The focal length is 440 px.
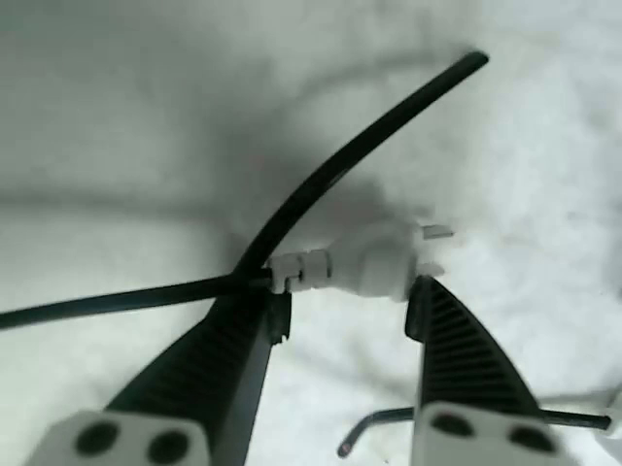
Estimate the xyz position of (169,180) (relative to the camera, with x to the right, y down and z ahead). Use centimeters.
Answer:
(-3.7, -1.3, 10.7)

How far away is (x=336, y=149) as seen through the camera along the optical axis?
0.116 meters

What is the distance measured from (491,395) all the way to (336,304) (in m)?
0.056

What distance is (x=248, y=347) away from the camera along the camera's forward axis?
0.102 metres

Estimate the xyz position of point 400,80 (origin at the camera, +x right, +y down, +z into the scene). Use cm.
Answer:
(2.1, -4.0, 11.4)

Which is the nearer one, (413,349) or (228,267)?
(228,267)

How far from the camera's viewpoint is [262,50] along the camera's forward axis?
0.103m

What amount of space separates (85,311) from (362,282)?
0.239 feet

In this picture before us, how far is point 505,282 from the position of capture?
0.479ft

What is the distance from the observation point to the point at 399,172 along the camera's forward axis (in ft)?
0.402

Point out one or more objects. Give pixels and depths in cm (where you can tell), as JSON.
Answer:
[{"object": "black cord", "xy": [360, 147]}, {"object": "plug", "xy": [380, 265], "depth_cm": 12.6}]

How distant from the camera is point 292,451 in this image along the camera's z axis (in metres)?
0.145

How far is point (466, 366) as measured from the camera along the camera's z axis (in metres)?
0.092

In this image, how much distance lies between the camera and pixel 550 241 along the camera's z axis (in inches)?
5.71

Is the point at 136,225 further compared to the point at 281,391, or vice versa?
the point at 281,391

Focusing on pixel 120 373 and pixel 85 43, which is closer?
pixel 85 43

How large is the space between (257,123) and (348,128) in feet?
0.078

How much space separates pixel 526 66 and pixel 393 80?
0.040m
